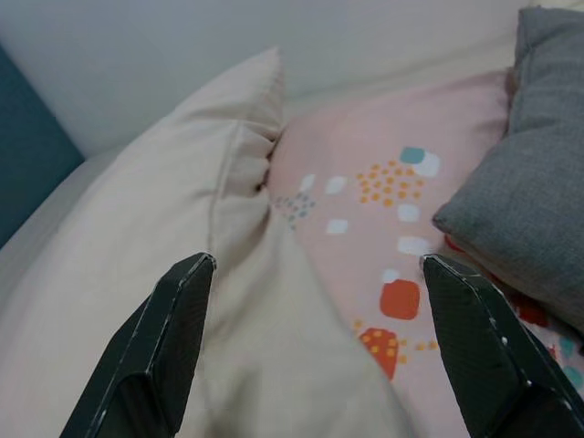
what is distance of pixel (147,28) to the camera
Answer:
Looks like 88.0 centimeters.
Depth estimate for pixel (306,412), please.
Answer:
Roughly 16.9 centimeters.
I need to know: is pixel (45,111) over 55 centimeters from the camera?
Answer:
Yes
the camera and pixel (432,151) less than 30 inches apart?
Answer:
Yes
